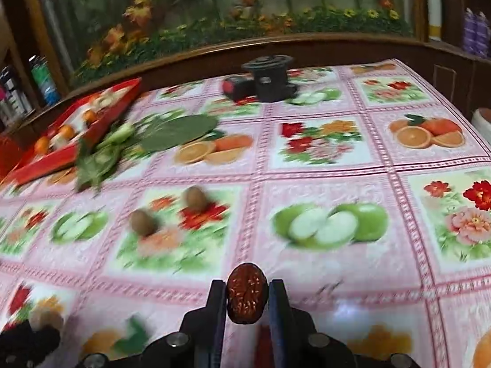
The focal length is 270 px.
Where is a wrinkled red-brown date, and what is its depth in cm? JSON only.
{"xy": [246, 292], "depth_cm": 11.0}
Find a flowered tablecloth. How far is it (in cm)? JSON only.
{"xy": [337, 292], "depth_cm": 15.3}
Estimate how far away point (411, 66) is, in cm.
87.4
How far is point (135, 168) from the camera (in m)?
0.299
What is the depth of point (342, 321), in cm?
13.9
